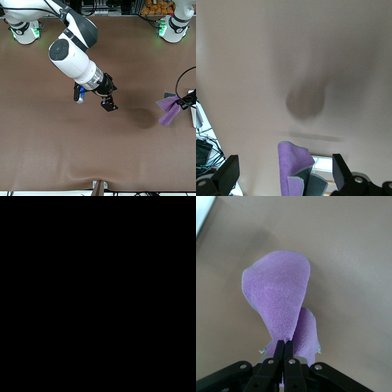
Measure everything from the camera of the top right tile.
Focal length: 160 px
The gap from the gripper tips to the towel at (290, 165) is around 17cm.
